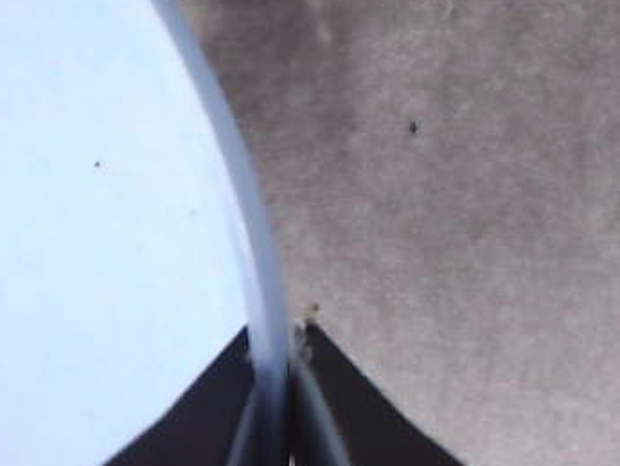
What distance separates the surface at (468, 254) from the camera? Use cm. 28.0 cm
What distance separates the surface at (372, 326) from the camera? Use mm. 295 mm
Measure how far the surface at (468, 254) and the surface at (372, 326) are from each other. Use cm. 4.4 cm
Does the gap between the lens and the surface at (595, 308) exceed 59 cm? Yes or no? no
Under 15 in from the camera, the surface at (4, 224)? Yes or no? yes
